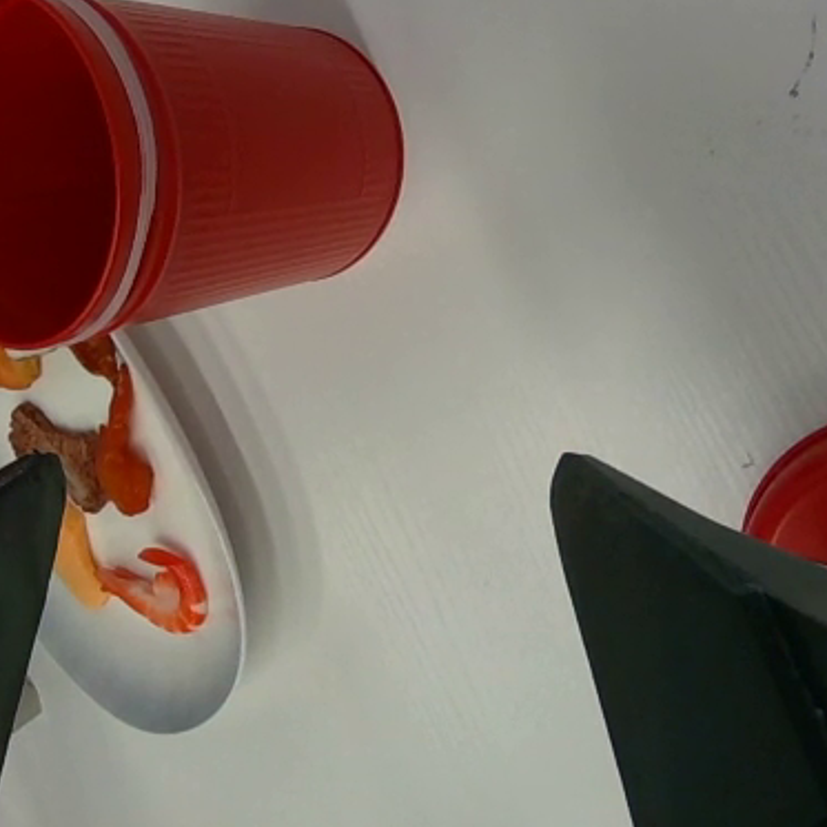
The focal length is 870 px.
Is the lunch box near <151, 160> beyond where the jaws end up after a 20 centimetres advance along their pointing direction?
No.

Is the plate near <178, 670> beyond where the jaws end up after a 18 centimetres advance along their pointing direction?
No.

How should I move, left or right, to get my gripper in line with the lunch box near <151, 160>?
Left.

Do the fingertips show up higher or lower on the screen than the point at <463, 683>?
Higher.

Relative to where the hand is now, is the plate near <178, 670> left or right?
Left.

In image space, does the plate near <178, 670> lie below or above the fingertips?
Below.

